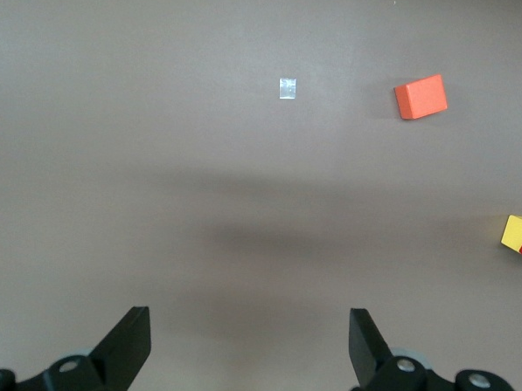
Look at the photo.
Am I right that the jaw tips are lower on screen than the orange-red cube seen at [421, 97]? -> Yes.
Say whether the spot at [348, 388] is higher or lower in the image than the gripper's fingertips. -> Lower.
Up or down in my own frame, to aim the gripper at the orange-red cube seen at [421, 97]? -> Up.
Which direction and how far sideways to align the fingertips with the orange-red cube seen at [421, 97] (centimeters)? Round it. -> 22 cm to the right.
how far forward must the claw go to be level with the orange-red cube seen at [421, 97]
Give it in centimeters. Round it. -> 32 cm.
